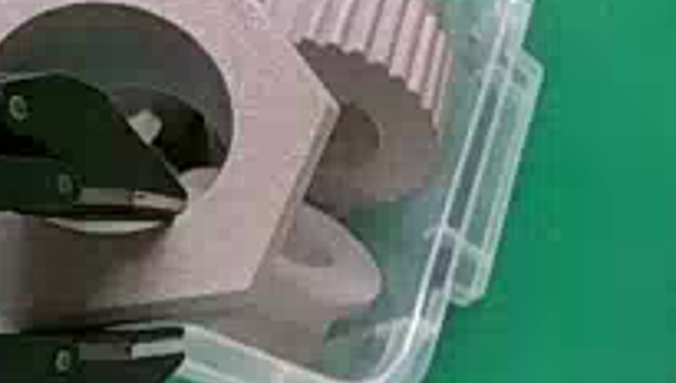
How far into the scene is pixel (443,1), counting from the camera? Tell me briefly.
The range from the camera to pixel (443,1) is 415 millimeters.
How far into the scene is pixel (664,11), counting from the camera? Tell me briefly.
The range from the camera to pixel (664,11) is 629 millimeters.
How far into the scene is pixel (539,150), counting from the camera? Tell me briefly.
The range from the camera to pixel (539,150) is 524 millimeters.
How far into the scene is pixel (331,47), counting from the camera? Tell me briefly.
The range from the camera to pixel (331,47) is 296 millimeters.
